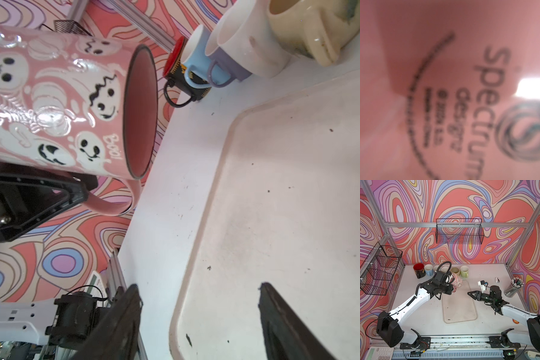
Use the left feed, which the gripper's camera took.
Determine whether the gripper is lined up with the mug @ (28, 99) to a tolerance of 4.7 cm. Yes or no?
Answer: no
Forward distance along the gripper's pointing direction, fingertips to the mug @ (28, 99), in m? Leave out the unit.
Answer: 0.055
